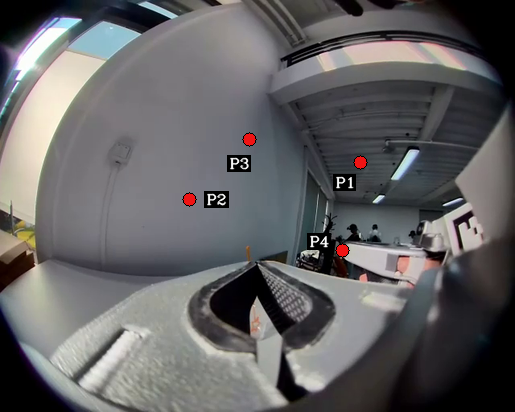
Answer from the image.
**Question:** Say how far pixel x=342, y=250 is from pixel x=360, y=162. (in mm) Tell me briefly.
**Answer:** About 3040 mm, straight-line.

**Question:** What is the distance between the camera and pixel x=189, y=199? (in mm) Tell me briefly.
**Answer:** I'd say 597 mm.

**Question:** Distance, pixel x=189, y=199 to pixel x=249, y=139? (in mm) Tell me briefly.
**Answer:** It's about 657 mm.

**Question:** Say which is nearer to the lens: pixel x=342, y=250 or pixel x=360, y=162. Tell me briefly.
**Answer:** That's pixel x=342, y=250.

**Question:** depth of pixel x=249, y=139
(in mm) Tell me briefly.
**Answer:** Its depth is about 896 mm.

